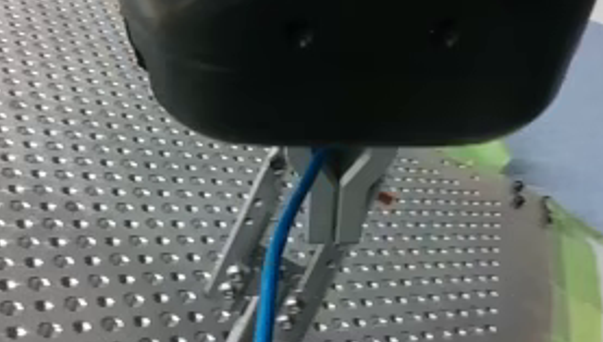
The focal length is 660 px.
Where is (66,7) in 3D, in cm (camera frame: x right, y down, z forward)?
(-20.0, -13.9, 56.6)

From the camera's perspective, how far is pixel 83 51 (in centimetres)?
51.6

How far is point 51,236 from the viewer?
1.112ft

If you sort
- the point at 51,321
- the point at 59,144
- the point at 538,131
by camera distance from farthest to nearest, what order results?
the point at 538,131, the point at 59,144, the point at 51,321

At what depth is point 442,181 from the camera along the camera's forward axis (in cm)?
57.9

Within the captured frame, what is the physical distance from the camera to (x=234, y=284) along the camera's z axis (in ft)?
0.630

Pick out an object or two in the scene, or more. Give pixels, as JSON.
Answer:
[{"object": "blue cable", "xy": [279, 249]}]

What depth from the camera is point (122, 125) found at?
452 millimetres

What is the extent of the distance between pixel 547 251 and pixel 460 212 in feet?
0.260

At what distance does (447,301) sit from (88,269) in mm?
229

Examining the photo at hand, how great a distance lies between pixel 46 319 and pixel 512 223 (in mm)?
404

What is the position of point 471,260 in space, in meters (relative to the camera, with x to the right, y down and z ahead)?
(0.124, 0.066, 0.486)

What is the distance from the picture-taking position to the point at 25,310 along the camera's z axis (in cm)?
29.5

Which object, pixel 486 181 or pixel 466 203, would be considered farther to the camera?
pixel 486 181

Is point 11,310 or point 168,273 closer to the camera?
point 11,310

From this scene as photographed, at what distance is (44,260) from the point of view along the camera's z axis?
0.324 m

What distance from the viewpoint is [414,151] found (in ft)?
2.005

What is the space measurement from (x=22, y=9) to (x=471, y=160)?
423 millimetres
